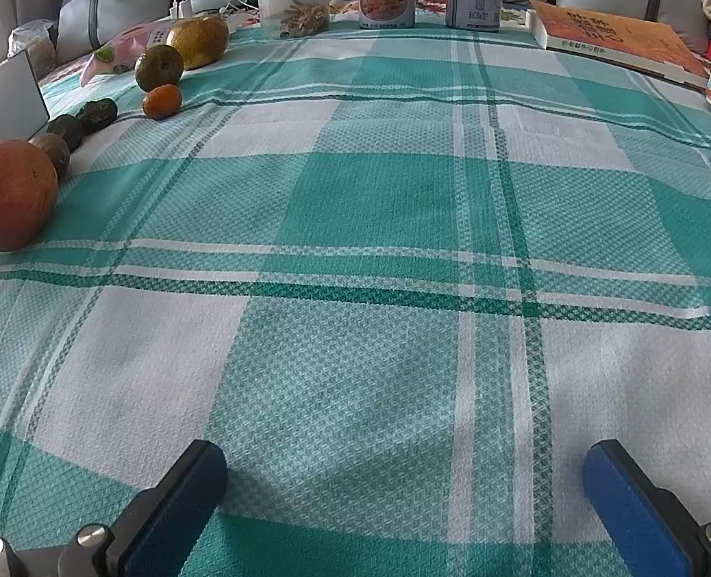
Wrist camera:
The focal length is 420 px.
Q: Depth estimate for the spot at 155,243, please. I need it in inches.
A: About 7 inches.
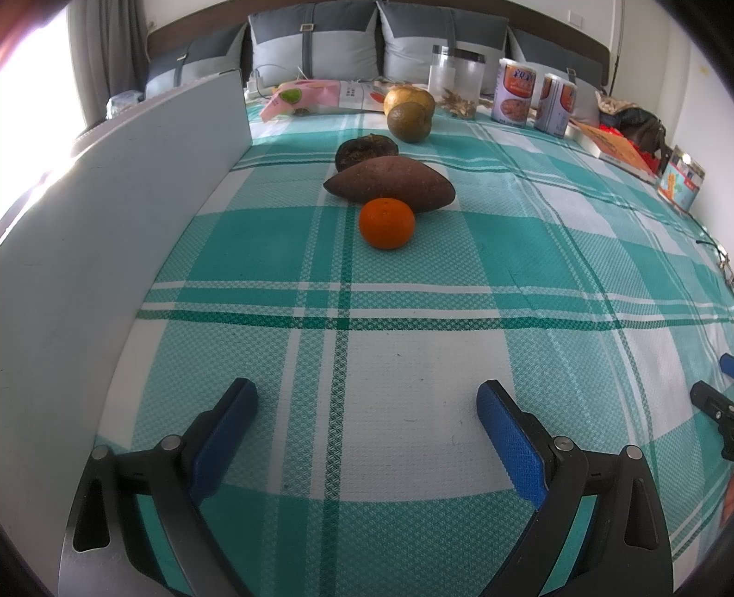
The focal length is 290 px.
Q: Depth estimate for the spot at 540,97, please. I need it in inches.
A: About 14 inches.
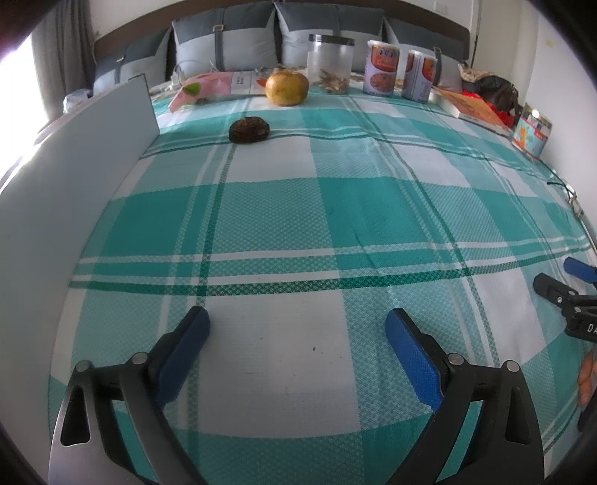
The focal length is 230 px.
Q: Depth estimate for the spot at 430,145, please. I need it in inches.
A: About 9 inches.
